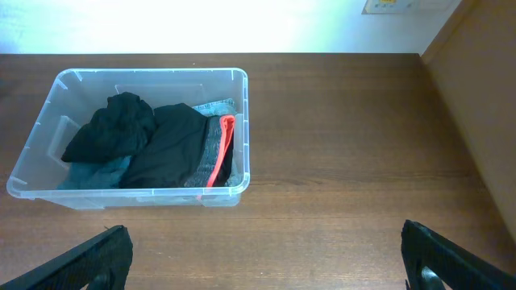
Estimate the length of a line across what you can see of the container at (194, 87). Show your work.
Actual size ≈ 38.8 cm
Opposite edges: (27, 139), (248, 138)
Size in pixels = √((248 − 27)² + (139 − 138)²) = 221 px
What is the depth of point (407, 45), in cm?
78.8
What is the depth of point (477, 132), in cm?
62.9
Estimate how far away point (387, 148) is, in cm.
63.0
